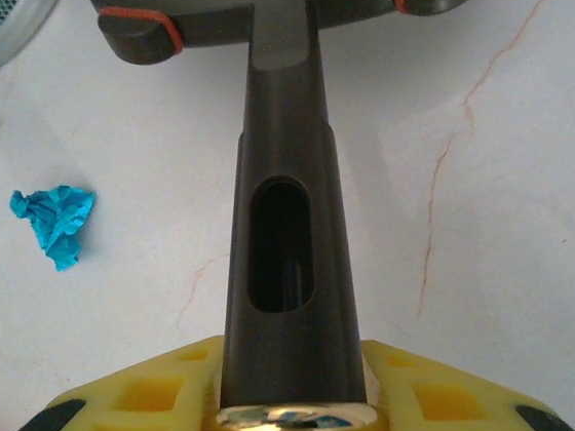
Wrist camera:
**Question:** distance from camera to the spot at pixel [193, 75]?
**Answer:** 200 millimeters

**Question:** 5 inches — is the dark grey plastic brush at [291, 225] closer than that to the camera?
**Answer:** yes

